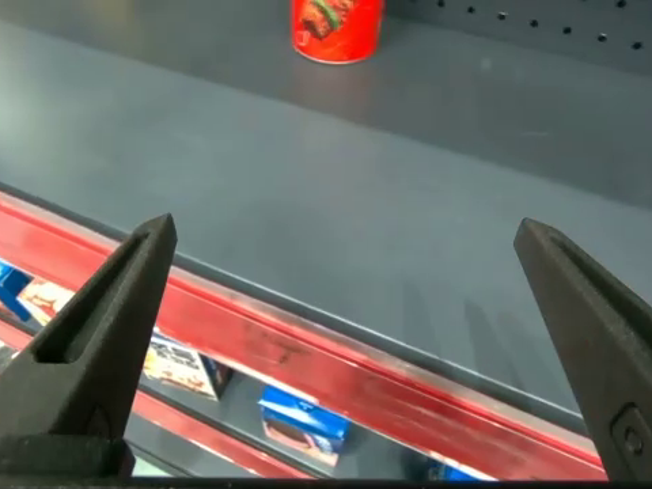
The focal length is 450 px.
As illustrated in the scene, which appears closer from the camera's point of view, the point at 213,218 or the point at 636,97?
the point at 213,218

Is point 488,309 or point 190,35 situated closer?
point 488,309

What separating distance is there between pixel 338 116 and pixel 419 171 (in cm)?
7.1

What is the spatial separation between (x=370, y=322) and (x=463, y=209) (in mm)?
93

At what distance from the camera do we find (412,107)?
0.311m

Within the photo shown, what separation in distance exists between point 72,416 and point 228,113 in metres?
0.263

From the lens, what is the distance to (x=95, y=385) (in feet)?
0.249

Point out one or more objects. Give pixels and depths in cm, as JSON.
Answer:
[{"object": "grey shelf", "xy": [428, 177], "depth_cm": 27.4}]

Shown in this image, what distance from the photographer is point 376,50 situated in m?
0.351

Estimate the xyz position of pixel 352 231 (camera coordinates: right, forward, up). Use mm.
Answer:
(15, 248, 7)

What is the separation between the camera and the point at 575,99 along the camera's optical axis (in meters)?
0.320

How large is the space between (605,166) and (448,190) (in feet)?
0.348

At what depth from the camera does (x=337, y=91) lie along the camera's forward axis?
0.319 meters

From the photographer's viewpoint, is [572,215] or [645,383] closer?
[645,383]

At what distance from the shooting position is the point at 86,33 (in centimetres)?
35.9

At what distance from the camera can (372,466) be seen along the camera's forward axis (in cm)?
51.8

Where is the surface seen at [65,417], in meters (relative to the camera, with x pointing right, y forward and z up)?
(-0.040, 0.067, -0.026)

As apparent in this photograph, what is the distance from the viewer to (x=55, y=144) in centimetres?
28.2
